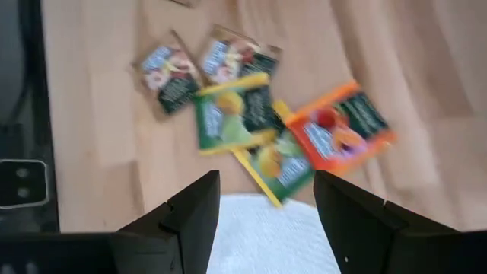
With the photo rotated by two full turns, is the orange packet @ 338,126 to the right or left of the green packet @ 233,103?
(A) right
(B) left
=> (A)
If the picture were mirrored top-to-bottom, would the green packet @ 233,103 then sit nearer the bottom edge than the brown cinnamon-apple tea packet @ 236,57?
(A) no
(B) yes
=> (A)
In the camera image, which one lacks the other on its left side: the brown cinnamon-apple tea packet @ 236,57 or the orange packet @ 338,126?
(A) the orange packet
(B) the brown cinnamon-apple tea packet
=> (B)
